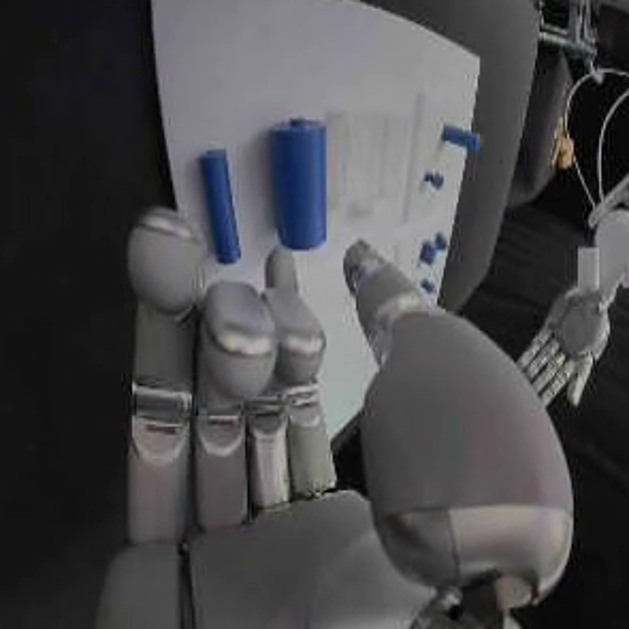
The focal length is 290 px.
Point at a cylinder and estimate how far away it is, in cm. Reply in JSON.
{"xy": [299, 182], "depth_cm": 14.4}
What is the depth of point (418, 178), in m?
0.273
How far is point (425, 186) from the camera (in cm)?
29.0
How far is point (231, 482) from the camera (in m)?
0.086
